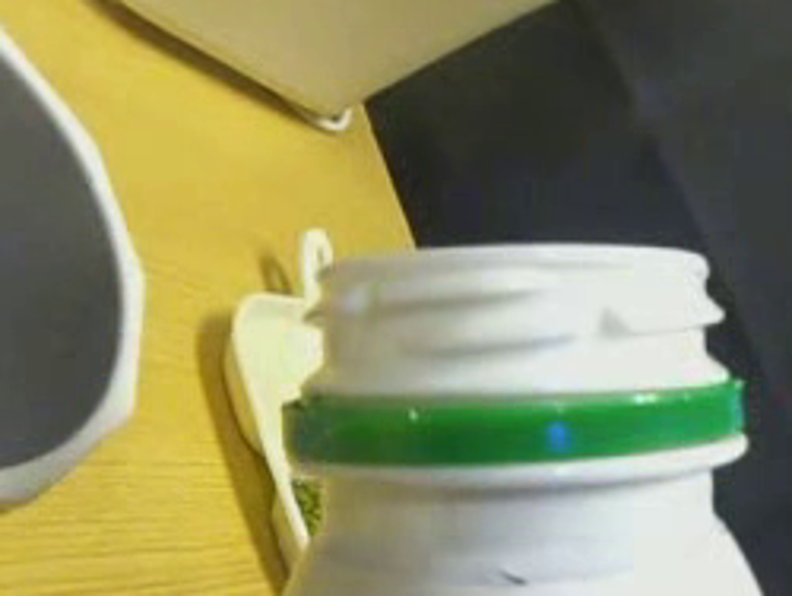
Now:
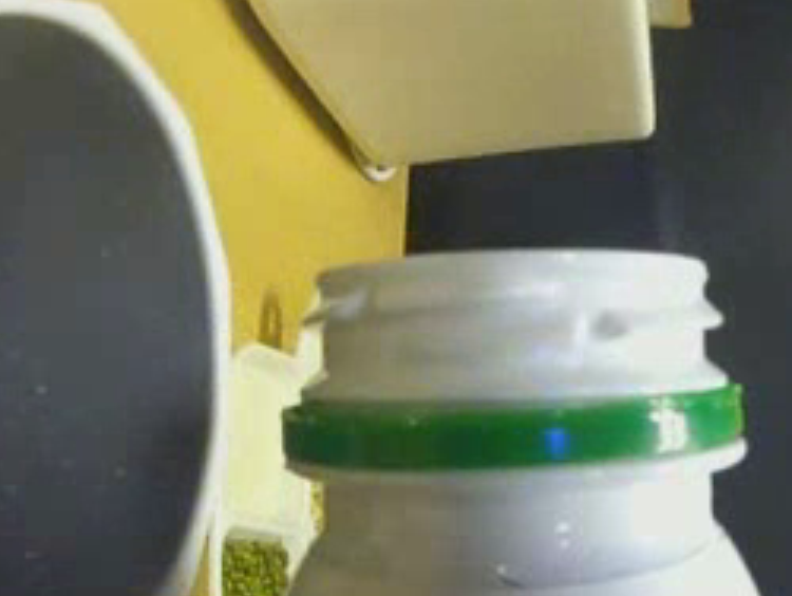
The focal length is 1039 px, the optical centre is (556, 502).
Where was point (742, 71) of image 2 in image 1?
out of view
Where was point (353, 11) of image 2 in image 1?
out of view
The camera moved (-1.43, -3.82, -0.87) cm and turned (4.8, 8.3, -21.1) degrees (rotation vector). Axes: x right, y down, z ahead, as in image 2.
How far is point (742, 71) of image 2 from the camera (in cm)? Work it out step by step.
Same point in image 1: out of view, so can't triangulate
Estimated depth: about 75.0 cm
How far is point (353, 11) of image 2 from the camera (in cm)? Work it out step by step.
Same point in image 1: out of view, so can't triangulate
Estimated depth: about 43.1 cm
